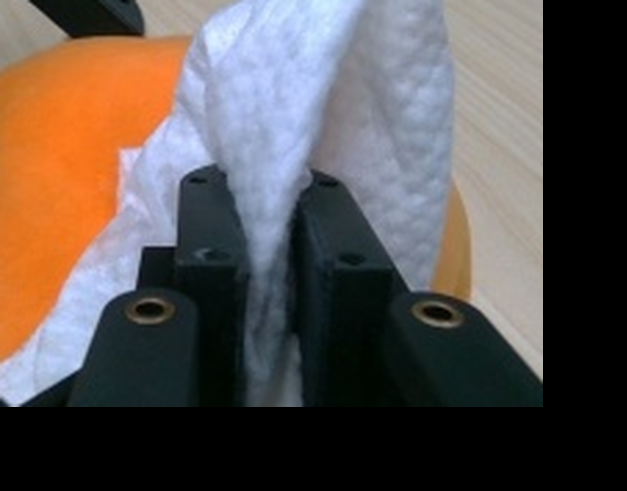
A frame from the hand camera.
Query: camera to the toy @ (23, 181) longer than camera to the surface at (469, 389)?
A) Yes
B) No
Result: A
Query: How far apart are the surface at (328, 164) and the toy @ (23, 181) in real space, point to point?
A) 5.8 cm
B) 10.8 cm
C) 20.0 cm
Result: A
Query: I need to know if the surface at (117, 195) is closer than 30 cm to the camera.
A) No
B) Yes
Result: B
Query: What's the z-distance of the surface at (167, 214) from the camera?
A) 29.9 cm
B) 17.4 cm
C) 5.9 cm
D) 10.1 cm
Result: D
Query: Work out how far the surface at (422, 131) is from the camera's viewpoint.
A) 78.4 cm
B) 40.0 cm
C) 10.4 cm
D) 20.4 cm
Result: C
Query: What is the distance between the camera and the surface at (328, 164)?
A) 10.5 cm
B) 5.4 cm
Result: A
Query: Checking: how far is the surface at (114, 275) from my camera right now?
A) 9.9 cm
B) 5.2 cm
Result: A
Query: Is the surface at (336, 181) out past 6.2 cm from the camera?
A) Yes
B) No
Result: A
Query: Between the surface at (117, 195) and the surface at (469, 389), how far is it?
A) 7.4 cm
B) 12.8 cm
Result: A
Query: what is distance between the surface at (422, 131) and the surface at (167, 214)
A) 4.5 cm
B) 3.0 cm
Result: A
